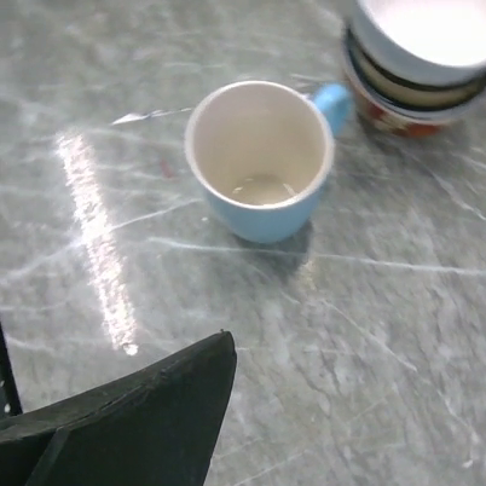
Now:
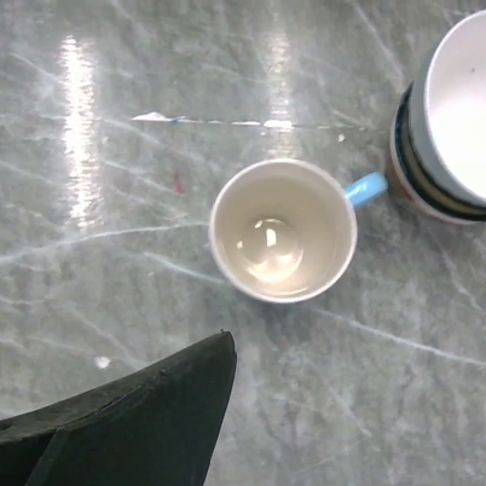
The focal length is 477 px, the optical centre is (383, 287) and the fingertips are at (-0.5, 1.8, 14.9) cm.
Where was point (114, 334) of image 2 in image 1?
[136, 320]
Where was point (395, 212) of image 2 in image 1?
[377, 149]
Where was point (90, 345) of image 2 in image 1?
[116, 335]
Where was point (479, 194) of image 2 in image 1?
[437, 61]
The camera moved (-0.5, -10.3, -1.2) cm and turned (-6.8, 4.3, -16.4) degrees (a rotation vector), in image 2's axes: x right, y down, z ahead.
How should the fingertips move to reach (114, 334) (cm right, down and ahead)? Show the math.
In image 1: (136, 320)
Lens distortion: small
Without the rotation = (136, 320) rotated by (6.8, -4.3, 16.4) degrees = (96, 184)
Shift in y = 184 - 334 = -150 px
Pixels from centre = 184 - 287 = -103 px
Depth = (focal length × move down - pixels from centre × move ahead) / shift = (477 × (-10.3) - (-103) × (-1.2)) / (-150) = (-4913.1 - 123.6) / (-150) = -5036.7 / (-150) = 33.6 cm
Right of the camera ≈ -19.2 cm
Down from the camera ≈ 3.3 cm
From the fingertips = (right, down, depth) - fingertips = (-19.2, 3.3, 33.6) - (-0.5, 1.8, 14.9) = (-18.7, 1.5, 18.7) cm
Between the fingers? no
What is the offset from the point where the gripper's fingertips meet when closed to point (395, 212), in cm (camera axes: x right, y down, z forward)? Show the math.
In image 1: (377, 149)
Lens distortion: small
Without the rotation = (377, 149) rotated by (6.8, -4.3, 16.4) degrees = (390, 85)
Shift in y = 85 - 212 = -127 px
Pixels from centre = 85 - 287 = -202 px
Depth = (focal length × move down - pixels from centre × move ahead) / shift = (477 × (-10.3) - (-202) × (-1.2)) / (-127) = (-4913.1 - 242.4) / (-127) = -5155.5 / (-127) = 40.6 cm
Right of the camera = (x - centre x) × depth / focal length = (395 - 383) × 40.6 / 477 = 1.0 cm
Down from the camera = (y - centre y) × depth / focal length = (212 - 287) × 40.6 / 477 = -6.4 cm
From the fingertips = (right, down, depth) - fingertips = (1.0, -6.4, 40.6) - (-0.5, 1.8, 14.9) = (1.5, -8.2, 25.7) cm
Between the fingers? no
